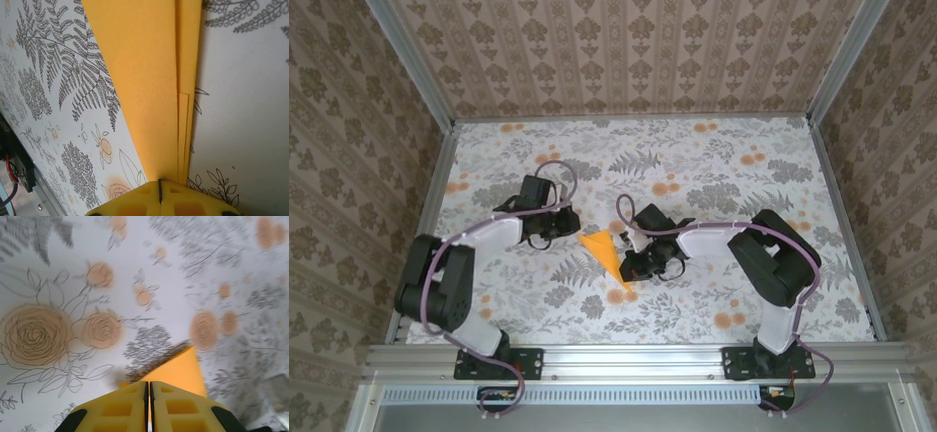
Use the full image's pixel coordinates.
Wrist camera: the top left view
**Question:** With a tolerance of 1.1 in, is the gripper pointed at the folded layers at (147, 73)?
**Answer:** No.

